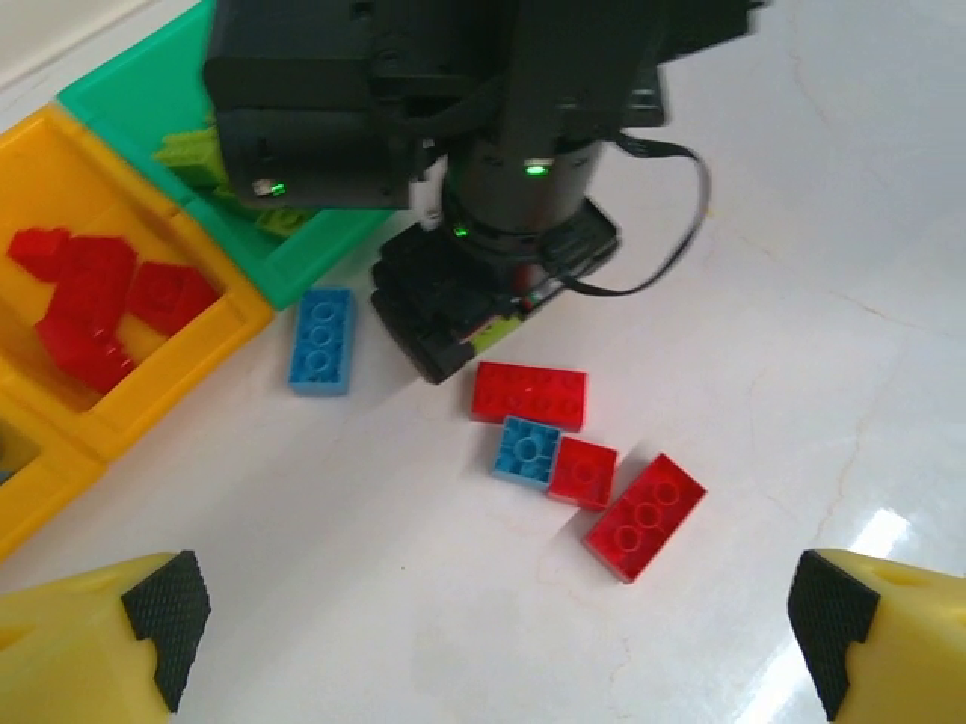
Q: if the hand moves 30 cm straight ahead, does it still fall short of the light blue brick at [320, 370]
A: no
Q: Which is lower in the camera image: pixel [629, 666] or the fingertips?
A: pixel [629, 666]
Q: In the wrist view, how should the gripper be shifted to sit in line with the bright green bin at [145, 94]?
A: 22.2 cm left; 6.3 cm up
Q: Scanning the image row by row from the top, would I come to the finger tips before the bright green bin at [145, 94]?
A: no
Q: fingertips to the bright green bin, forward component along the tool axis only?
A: 34.5 cm
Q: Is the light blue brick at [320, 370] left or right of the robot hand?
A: left
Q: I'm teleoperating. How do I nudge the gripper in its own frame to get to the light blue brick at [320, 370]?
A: 9.6 cm left; 7.9 cm down; 23.3 cm forward
